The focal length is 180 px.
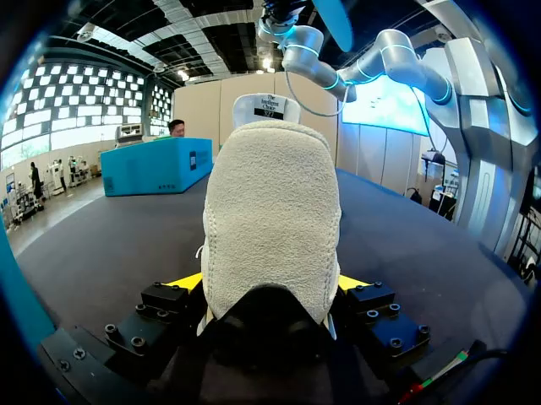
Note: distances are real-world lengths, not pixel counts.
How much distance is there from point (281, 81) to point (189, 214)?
7.649 feet

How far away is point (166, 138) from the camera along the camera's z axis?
361 millimetres

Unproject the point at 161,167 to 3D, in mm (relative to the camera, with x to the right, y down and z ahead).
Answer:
(-271, -99, 383)

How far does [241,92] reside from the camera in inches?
80.81

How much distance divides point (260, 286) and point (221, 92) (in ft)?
8.841

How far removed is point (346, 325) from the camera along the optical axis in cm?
7.1

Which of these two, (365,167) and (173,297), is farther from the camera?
(365,167)

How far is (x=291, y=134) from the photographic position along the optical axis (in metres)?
0.075

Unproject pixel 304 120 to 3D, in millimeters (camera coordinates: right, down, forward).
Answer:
(449, -1088, 2024)

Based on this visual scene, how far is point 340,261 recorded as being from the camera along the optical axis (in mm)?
177

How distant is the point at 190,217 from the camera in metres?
0.280

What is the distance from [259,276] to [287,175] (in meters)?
0.045

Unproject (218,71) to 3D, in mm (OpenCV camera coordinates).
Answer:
(-1753, -4725, 4713)

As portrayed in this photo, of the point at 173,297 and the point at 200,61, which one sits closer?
the point at 173,297

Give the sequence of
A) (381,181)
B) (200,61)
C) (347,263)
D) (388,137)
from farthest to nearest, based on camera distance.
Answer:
(200,61) → (381,181) → (388,137) → (347,263)

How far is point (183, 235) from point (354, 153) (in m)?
2.355

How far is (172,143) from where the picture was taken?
1.194 feet

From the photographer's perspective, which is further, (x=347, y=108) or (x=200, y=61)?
(x=200, y=61)

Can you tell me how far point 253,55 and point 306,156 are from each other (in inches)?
260.49

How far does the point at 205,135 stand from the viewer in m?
2.345

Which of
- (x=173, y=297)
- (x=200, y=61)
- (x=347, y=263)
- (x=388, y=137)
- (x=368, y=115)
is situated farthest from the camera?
(x=200, y=61)

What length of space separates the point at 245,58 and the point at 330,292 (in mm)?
6814

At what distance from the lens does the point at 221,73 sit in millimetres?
5000
